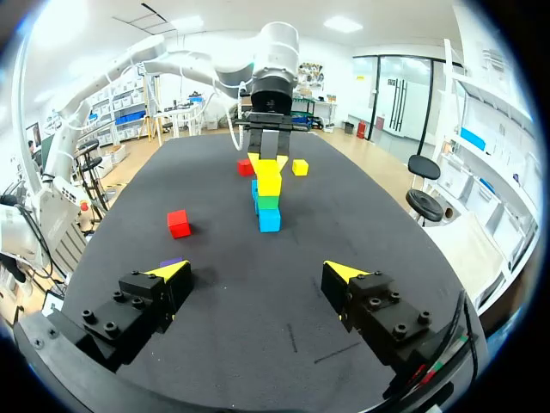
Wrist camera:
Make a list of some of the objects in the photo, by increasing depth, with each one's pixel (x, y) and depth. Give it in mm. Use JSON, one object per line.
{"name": "red cube", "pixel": [178, 223], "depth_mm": 246}
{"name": "green cube", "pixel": [264, 202], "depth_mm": 265}
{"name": "blue cube", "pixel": [270, 220], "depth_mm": 272}
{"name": "red cube", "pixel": [245, 168], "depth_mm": 419}
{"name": "white storage bin", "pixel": [118, 156], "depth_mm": 2392}

